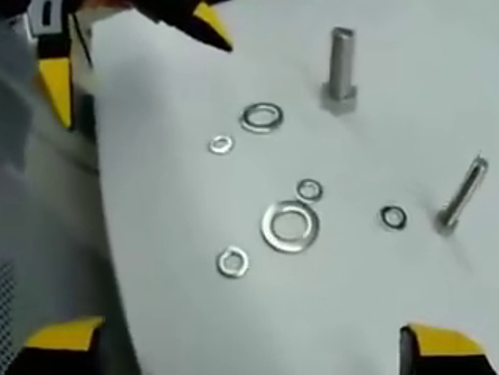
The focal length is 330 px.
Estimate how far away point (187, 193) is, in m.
0.230
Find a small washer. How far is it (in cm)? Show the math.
Pixel: (261, 118)
Edges: (240, 118), (283, 118)
Apparent size = 283 - 240 = 43 px
Real size ≈ 3.5 cm
Depth = focal length · real size / apparent size = 330 · 3.5 / 43 = 26.9 cm
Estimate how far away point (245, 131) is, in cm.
26.1
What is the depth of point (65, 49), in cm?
17.5
